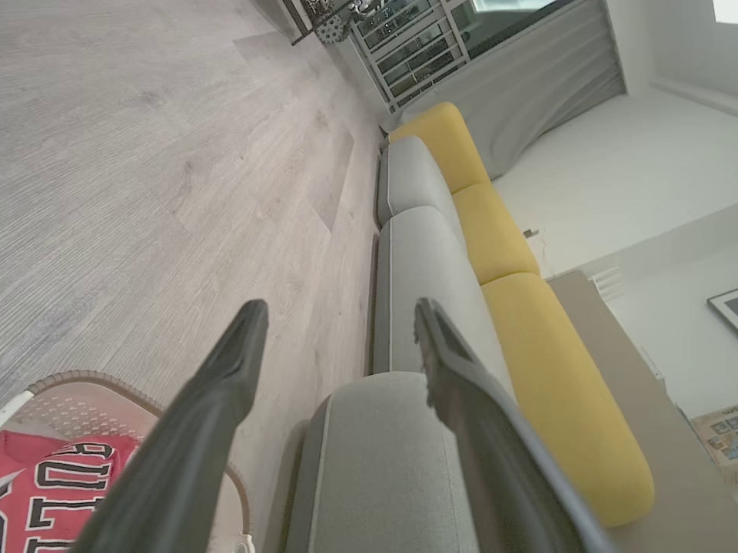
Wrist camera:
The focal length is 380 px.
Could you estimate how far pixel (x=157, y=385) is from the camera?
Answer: approximately 56.6 centimetres
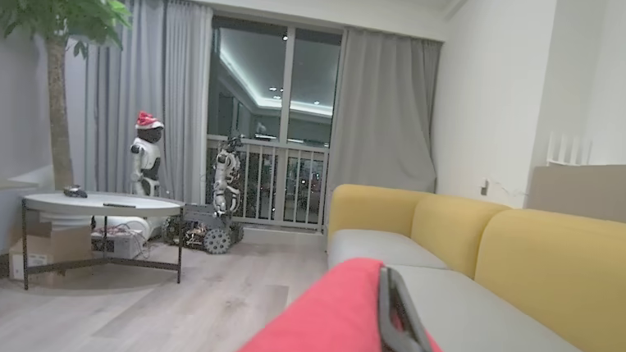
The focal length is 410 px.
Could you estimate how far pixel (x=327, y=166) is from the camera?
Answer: approximately 405.3 centimetres
